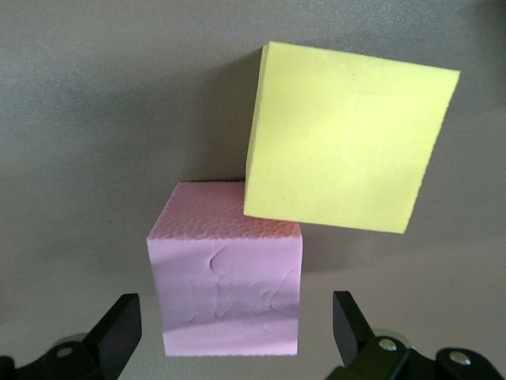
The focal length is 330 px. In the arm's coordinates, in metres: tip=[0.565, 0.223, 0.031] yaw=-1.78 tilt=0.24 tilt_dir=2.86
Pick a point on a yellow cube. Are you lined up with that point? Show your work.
Yellow cube: pixel (350, 135)
Going straight down, the gripper lands at: (236, 297)
Gap right in the picture ≈ 0.042 m
Gap up in the picture ≈ 0.089 m
Picture right, in the arm's axes = (cos(yaw), sin(yaw)) = (cos(-1.78), sin(-1.78)) = (-0.208, -0.978)
Picture up, in the arm's axes = (-sin(yaw), cos(yaw)) = (0.978, -0.208)
Move = gap right * picture right + gap up * picture up = 0.042 * (-0.208, -0.978) + 0.089 * (0.978, -0.208) = (0.078, -0.060) m
Target = tip + move = (0.565, 0.223) + (0.078, -0.060) = (0.643, 0.163) m
Distance to move = sqrt(0.078^2 + (-0.060)^2) = 0.098 m
Lined up (within 0.02 m)? 0.098 >= 0.02, so no
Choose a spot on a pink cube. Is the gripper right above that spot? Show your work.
Pink cube: pixel (228, 287)
Going straight down, the gripper lands at: (236, 297)
Gap right in the picture ≈ -0.001 m
Gap up in the picture ≈ 0.026 m
Picture right, in the arm's axes = (cos(yaw), sin(yaw)) = (cos(-1.78), sin(-1.78)) = (-0.208, -0.978)
Picture up, in the arm's axes = (-sin(yaw), cos(yaw)) = (0.978, -0.208)
Move = gap right * picture right + gap up * picture up = -0.001 * (-0.208, -0.978) + 0.026 * (0.978, -0.208) = (0.026, -0.004) m
Target = tip + move = (0.565, 0.223) + (0.026, -0.004) = (0.591, 0.219) m
Distance to move = sqrt(0.026^2 + (-0.004)^2) = 0.026 m
Lined up (within 0.02 m)? 0.026 >= 0.02, so no
